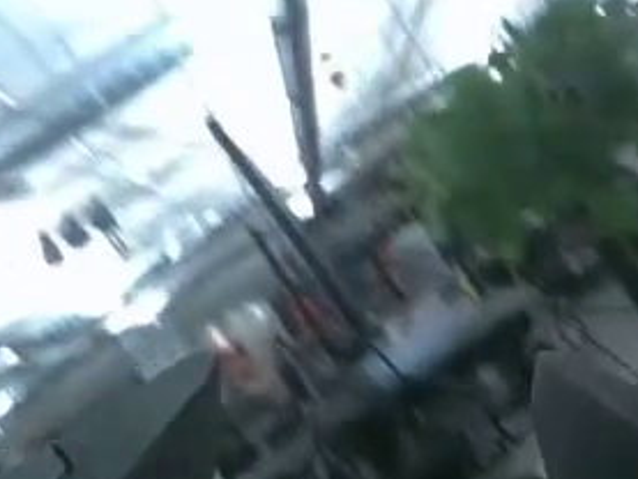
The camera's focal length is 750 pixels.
the surface at (x=206, y=383) z-depth:
0.09m
the surface at (x=323, y=143) z-depth:
4.26m
the surface at (x=26, y=42) z-depth:
3.24m
